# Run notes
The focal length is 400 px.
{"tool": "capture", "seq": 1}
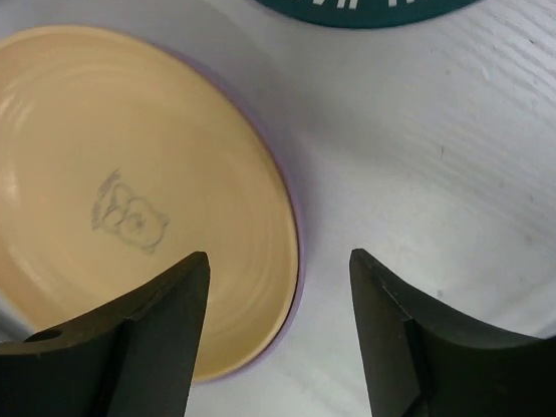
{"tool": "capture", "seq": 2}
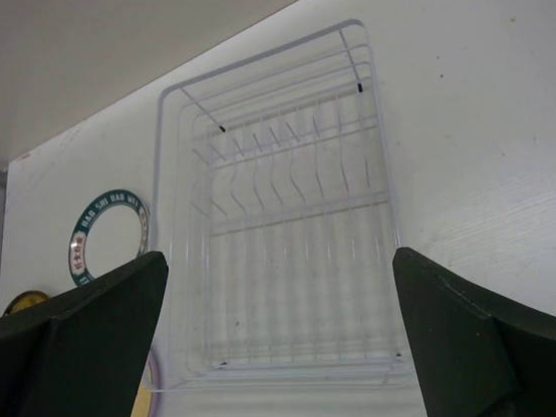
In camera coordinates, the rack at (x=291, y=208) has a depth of 55.6 cm.
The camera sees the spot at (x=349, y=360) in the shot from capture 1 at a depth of 23.1 cm.
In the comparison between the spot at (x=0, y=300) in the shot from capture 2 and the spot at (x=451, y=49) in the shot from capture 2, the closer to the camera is the spot at (x=451, y=49) in the shot from capture 2.
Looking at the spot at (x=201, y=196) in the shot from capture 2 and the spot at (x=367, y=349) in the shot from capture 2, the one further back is the spot at (x=201, y=196) in the shot from capture 2.
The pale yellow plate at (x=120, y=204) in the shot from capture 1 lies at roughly 23.5 cm from the camera.
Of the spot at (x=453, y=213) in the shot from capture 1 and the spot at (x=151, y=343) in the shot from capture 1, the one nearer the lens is the spot at (x=151, y=343) in the shot from capture 1.
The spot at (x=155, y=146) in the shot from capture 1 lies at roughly 21.3 cm from the camera.
